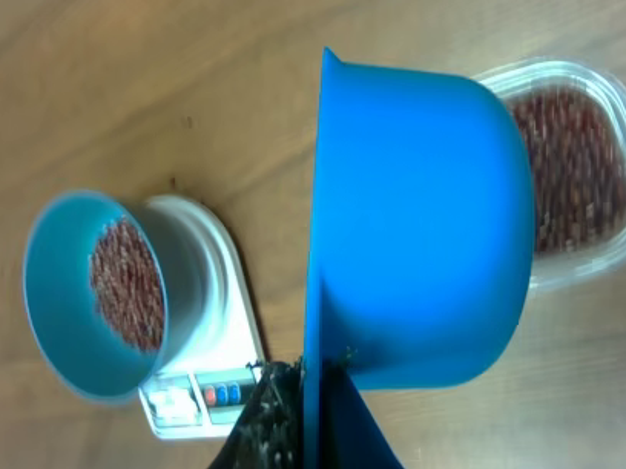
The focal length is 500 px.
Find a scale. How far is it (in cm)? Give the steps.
Location: (194, 394)
Endpoints: (199, 437), (208, 209)
Span in pixels = sqrt((208 - 199)^2 + (437 - 209)^2) = 228 px
Real span: about 21.4 cm
Depth = focal length * real span / span in pixels = 500 * 21.4 / 228 = 46.9 cm
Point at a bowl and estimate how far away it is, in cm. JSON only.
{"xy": [98, 364], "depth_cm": 43.0}
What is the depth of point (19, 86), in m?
0.578
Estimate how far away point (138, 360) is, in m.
0.436
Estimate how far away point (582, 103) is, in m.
0.277
